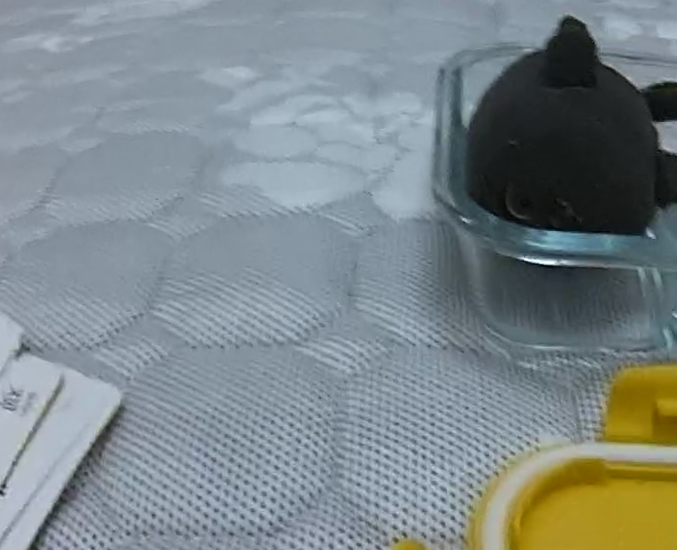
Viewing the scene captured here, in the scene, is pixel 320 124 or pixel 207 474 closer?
pixel 207 474

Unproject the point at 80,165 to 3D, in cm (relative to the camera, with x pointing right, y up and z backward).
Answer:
(-12.3, 5.5, -33.0)

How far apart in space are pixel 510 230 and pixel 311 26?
287 mm

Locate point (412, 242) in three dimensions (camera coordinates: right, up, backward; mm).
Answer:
(27, 12, -271)

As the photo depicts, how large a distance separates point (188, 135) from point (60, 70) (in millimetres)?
143

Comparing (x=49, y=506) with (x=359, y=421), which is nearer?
(x=49, y=506)

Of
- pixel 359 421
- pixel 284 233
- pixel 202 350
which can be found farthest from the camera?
pixel 284 233

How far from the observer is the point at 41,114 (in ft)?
1.230

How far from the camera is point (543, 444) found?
19.8cm

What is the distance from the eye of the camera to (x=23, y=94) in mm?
400

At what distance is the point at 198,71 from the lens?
1.298 ft

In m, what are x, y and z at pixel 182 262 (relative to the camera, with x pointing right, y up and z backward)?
(-0.058, 0.006, -0.269)

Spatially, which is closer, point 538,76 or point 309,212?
point 538,76

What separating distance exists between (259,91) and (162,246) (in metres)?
0.129

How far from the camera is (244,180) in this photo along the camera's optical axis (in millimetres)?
307

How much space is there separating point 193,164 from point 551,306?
0.170 metres

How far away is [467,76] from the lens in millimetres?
271

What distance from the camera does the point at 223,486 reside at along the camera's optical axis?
0.633 feet

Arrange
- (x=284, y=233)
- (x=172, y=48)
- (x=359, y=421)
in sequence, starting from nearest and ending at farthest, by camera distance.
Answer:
(x=359, y=421), (x=284, y=233), (x=172, y=48)

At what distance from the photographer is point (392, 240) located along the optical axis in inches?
10.68

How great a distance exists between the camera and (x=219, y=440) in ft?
0.674

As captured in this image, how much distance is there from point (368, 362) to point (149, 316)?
80 millimetres

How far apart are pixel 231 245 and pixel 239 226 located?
0.039ft
